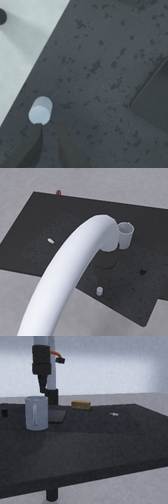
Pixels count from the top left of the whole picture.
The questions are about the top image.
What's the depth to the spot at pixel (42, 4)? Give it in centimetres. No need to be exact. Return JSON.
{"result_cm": 92}

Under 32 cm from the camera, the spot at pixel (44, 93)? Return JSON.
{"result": true}

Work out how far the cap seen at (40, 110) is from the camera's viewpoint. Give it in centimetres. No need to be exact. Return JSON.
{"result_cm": 18}

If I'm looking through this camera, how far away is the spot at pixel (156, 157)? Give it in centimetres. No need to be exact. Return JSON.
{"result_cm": 24}

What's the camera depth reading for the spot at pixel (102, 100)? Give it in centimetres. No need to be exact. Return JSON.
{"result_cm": 21}

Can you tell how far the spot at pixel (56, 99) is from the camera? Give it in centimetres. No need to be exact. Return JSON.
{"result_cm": 21}

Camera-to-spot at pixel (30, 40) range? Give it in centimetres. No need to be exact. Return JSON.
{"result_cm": 96}

